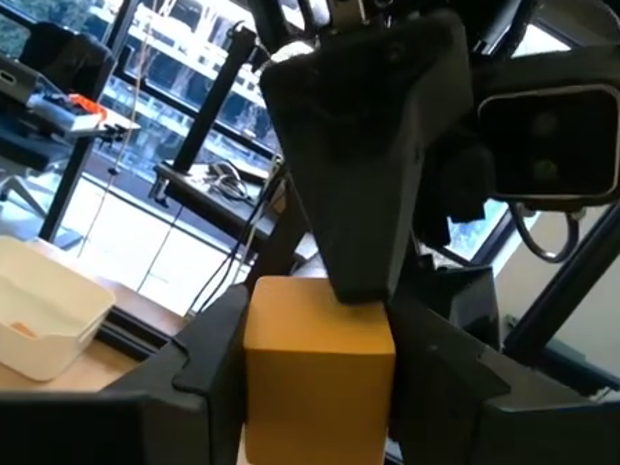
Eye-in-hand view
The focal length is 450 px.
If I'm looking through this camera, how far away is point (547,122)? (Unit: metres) 0.165 m
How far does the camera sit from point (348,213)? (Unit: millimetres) 109 mm
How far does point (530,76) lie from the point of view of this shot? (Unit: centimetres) 16.3 cm
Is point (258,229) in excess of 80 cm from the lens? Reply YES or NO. YES
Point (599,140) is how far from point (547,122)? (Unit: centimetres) 1.8 cm
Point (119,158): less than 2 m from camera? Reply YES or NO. NO
